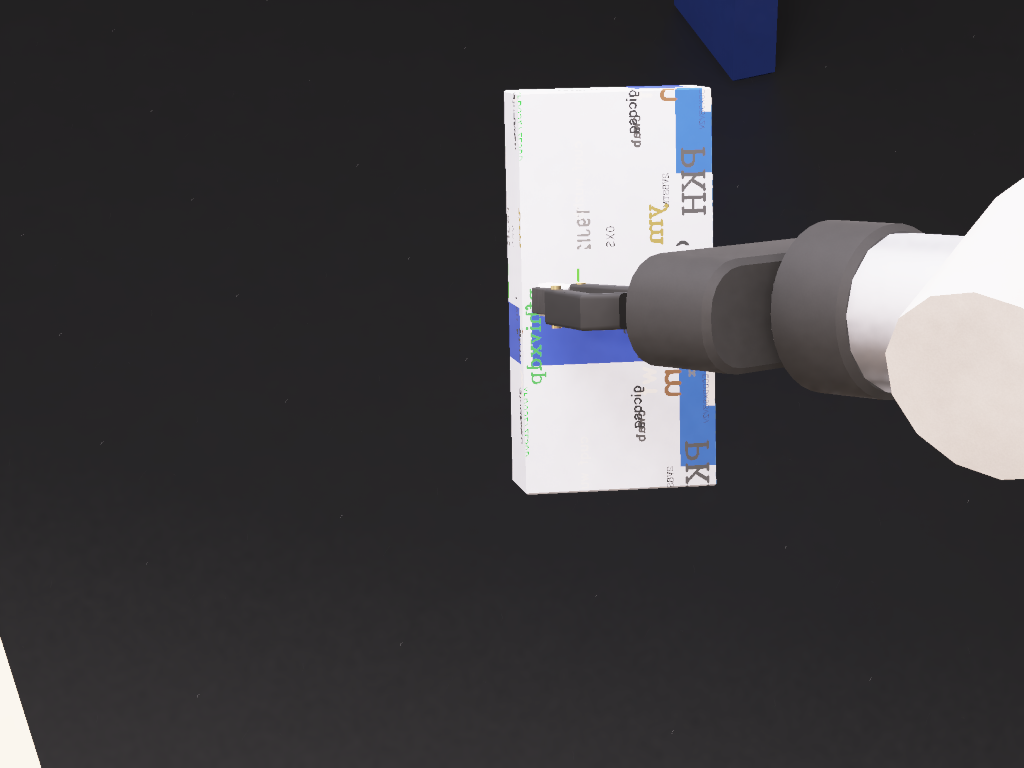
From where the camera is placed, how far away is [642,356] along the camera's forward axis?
49.31 inches

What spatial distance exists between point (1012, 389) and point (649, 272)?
175mm

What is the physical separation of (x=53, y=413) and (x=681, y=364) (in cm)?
174.6

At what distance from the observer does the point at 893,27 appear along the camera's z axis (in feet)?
11.285

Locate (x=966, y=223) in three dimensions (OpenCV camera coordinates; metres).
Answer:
(0.479, -0.169, 3.128)

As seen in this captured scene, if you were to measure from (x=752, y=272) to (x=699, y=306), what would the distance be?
1.20 inches

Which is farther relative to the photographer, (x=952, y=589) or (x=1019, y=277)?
(x=952, y=589)

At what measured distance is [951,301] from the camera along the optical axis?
1.135m

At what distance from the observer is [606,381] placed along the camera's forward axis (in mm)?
1342

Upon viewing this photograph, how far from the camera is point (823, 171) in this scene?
3.210m

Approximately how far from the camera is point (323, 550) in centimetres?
273.8

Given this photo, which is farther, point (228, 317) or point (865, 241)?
point (228, 317)

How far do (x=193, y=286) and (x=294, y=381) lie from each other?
0.198 m

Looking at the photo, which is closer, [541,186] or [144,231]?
[541,186]

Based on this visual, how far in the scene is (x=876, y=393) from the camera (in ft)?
4.029

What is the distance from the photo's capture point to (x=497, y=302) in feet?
9.955

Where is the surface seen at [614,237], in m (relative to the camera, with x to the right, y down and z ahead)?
(0.046, -0.066, 1.334)

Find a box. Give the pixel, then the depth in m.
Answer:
(597, 227), 1.332 m
